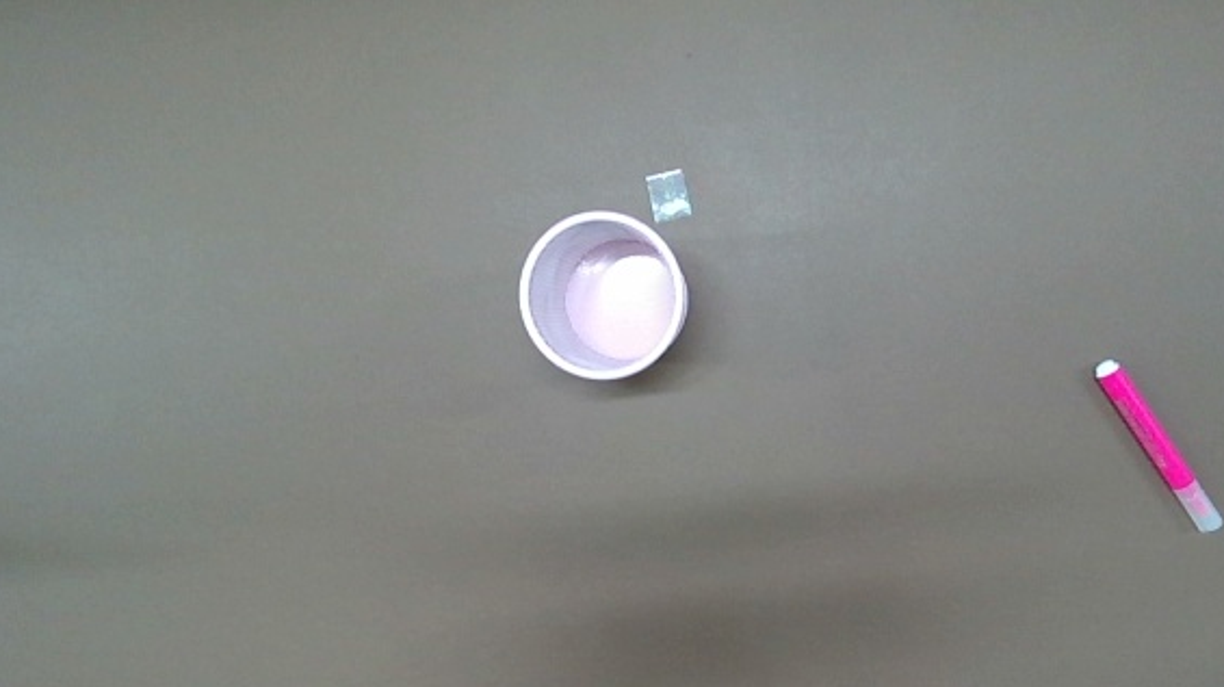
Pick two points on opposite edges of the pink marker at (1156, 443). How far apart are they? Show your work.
True size ≈ 13.7 cm
Edge pixels: (1102, 362), (1214, 530)
Size in the image = √((1214 − 1102)² + (530 − 362)²) = 202 px
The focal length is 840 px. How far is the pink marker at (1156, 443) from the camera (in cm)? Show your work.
Distance = focal length × true size / size in the image = 840 × 13.7 / 202 = 57.0 cm
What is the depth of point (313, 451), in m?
0.58
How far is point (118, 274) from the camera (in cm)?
56.6
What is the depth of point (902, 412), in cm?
55.1
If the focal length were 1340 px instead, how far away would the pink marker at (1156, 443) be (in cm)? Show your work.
Distance = focal length × true size / size in the image = 1340 × 13.7 / 202 = 90.9 cm
